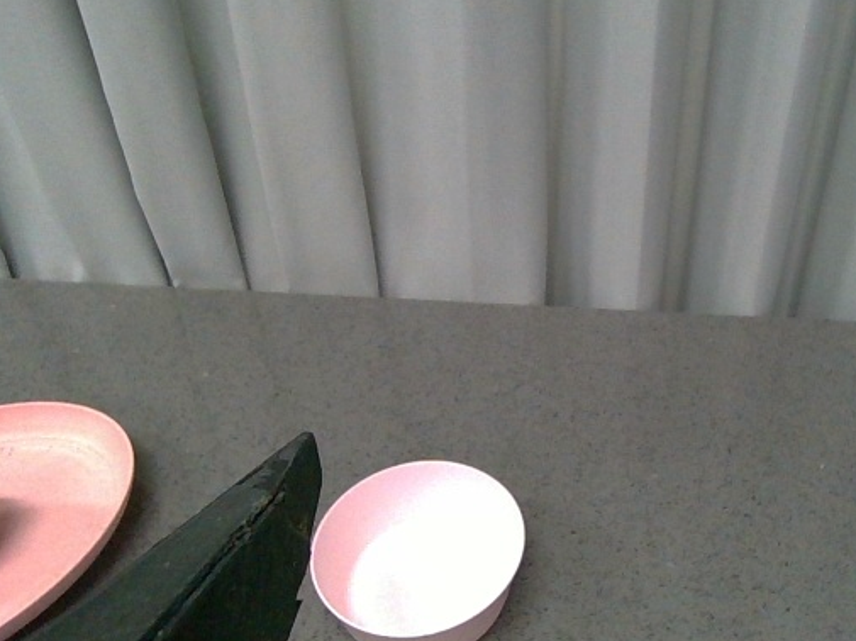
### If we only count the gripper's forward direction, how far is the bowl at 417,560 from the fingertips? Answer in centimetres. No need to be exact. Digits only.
21

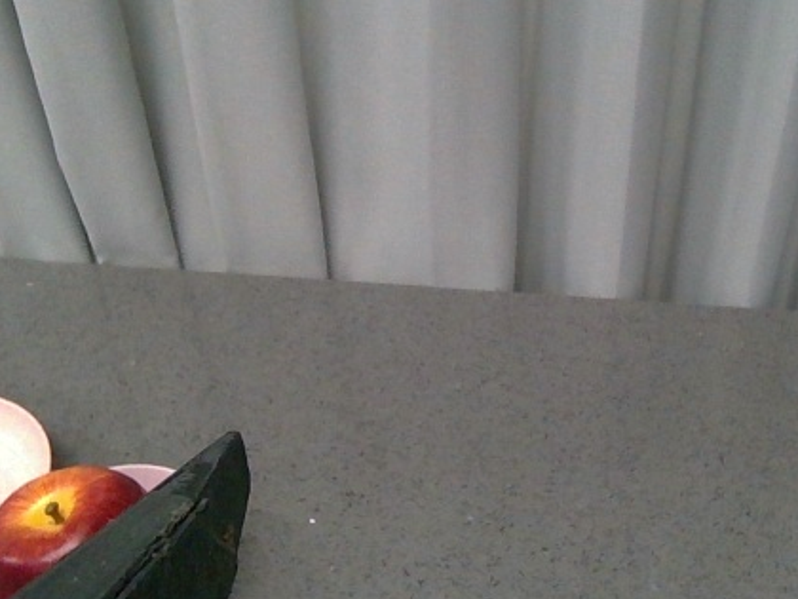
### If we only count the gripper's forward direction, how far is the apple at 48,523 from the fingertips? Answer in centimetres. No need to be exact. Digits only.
17

